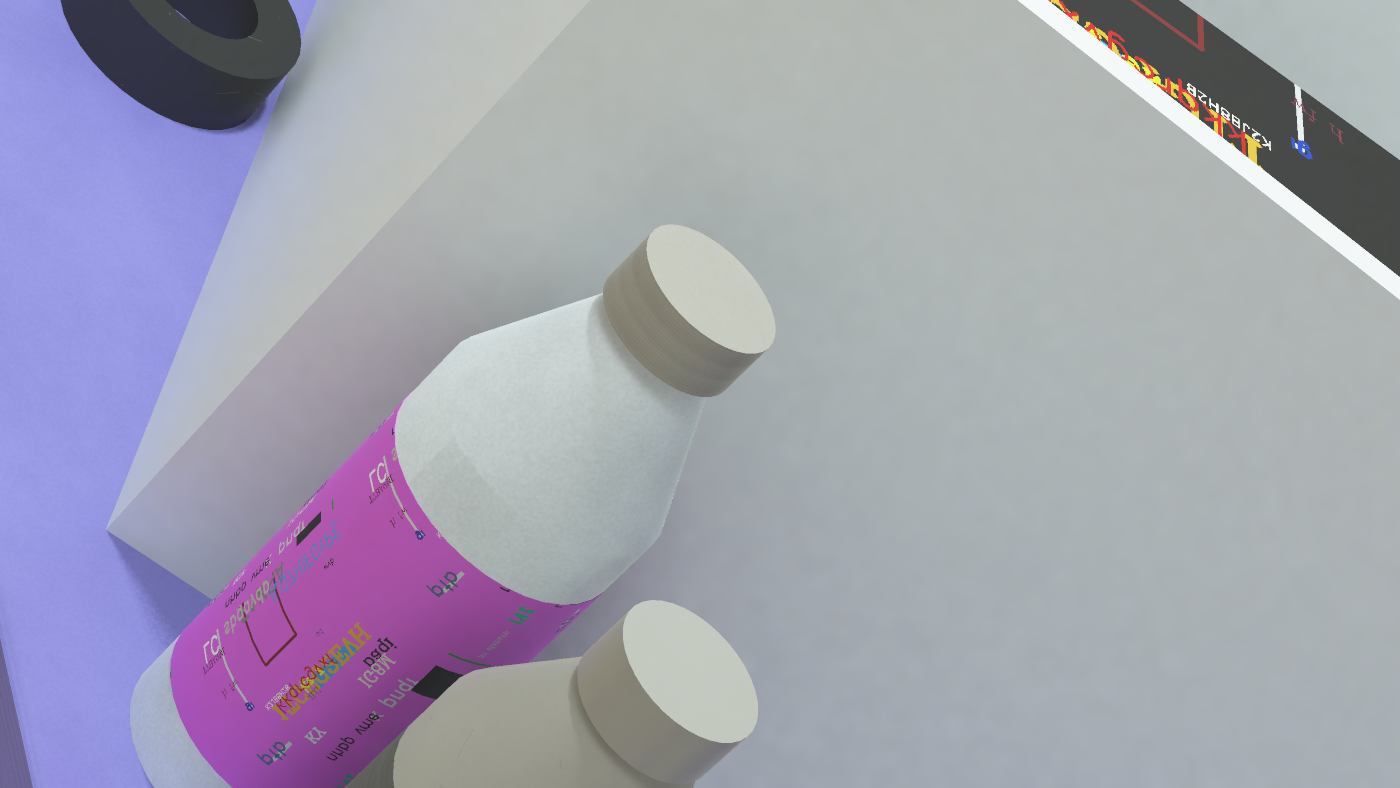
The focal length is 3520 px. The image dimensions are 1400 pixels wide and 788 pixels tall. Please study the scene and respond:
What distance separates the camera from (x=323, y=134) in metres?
0.80

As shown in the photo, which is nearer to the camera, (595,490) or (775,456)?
(595,490)

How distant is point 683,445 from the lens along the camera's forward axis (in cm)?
65.1

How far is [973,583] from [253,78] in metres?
0.23

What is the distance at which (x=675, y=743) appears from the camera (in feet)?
1.97

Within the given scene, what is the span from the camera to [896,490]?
709mm

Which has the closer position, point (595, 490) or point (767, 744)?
point (595, 490)

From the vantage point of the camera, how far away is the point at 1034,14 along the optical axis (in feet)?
2.11

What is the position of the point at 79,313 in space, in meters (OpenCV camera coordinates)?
(-0.137, -0.018, 0.775)

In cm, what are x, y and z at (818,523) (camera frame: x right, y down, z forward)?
(2.4, 2.6, 71.5)

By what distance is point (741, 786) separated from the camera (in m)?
0.76

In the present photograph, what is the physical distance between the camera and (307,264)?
2.378 feet

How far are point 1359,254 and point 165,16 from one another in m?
0.31

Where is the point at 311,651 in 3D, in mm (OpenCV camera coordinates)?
(-74, 49, 669)

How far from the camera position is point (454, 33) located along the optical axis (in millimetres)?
741

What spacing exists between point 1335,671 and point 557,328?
7.41 inches

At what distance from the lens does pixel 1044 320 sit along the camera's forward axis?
0.68 m

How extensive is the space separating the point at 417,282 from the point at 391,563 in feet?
0.21

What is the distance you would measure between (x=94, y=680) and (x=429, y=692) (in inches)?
3.06

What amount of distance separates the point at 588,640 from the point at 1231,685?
0.13 m
